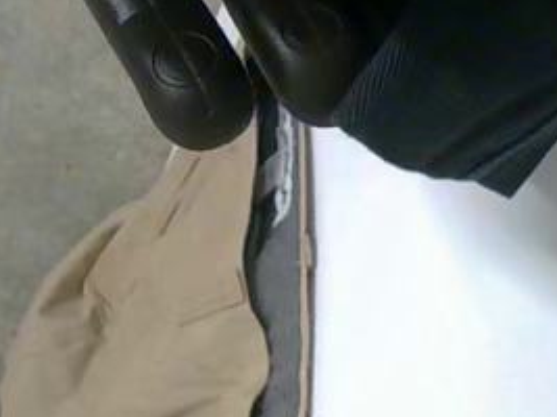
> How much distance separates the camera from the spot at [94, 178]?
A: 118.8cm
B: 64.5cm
B
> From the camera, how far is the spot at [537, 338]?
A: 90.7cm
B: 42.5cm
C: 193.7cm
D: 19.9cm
D
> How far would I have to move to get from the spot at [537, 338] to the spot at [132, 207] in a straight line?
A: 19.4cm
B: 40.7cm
B
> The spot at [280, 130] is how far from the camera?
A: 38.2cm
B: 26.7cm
A
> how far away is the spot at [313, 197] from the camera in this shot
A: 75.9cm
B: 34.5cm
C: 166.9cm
B
